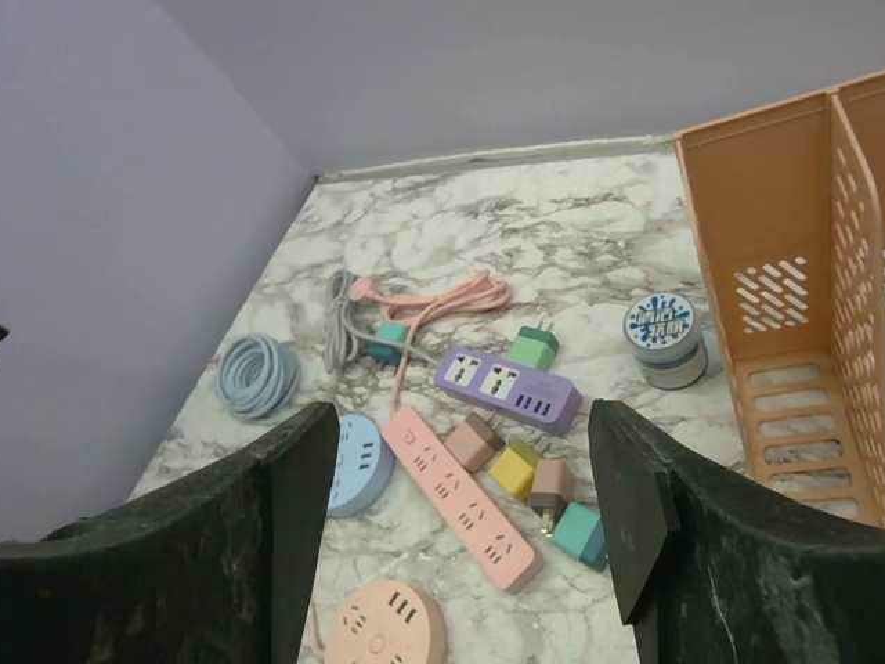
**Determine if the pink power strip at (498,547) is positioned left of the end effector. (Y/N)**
N

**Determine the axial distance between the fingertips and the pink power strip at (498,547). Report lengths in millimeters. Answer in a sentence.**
The along-axis distance from the fingertips to the pink power strip at (498,547) works out to 110mm.

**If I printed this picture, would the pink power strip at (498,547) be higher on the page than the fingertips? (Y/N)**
N.

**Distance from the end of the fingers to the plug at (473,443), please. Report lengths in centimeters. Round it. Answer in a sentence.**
The distance from the fingertips to the plug at (473,443) is 45cm.

